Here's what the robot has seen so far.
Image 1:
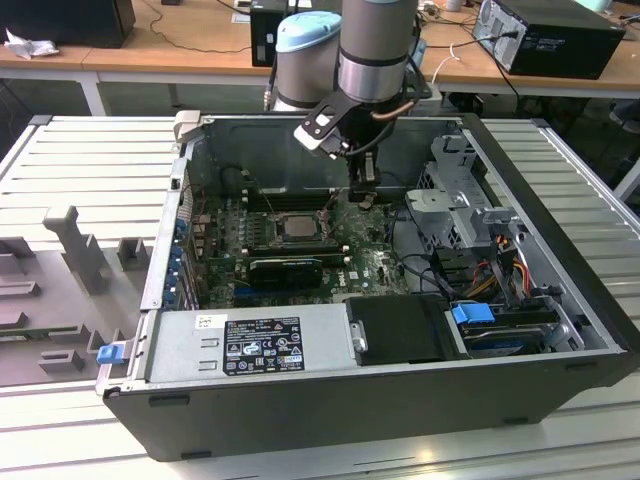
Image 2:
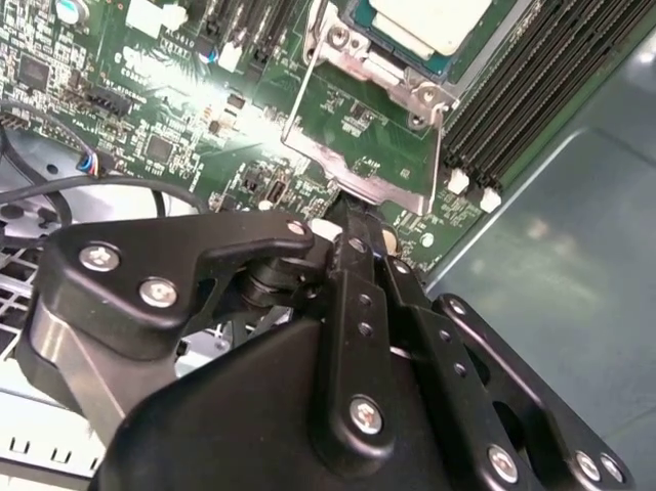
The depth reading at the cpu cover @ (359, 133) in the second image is 19 cm.
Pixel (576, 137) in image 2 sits 19 cm from the camera.
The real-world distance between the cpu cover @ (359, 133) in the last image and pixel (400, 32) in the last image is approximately 5 cm.
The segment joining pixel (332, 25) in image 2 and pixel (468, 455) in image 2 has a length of 16 cm.
